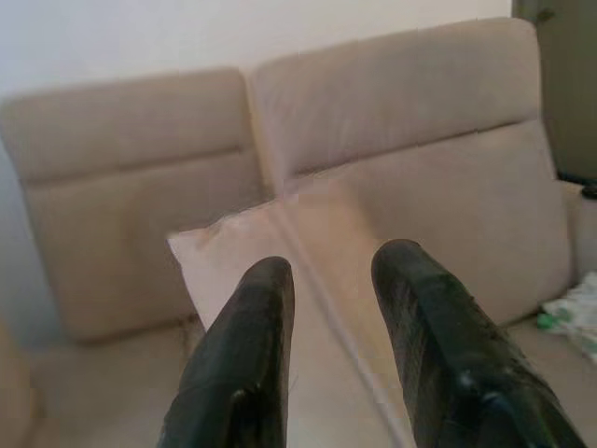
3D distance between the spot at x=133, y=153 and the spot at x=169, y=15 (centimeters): 32.5
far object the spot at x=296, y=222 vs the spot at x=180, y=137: spot at x=180, y=137
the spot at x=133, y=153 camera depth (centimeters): 86.3
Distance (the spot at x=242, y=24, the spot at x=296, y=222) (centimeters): 61.4
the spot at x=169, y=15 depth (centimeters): 85.9
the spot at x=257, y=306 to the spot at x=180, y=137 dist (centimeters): 87.6
